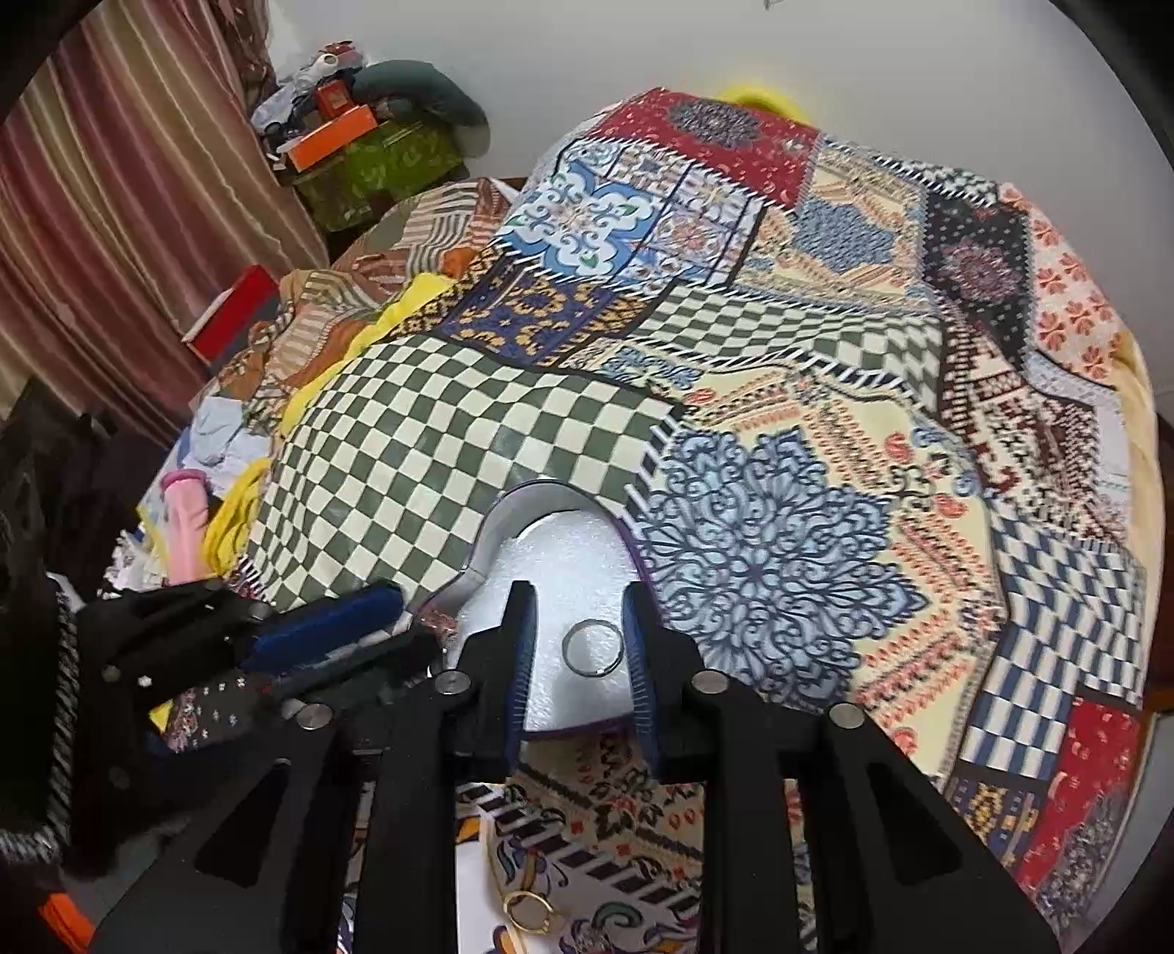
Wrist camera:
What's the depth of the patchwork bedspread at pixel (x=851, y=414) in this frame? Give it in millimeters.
Approx. 196 millimetres
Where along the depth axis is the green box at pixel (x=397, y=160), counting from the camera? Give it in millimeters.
Approx. 1092 millimetres
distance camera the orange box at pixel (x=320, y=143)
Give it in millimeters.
Approx. 895 millimetres
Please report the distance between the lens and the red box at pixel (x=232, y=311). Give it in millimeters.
Approx. 833 millimetres
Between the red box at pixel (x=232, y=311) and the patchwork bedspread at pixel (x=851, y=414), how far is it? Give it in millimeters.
Approx. 1237 millimetres
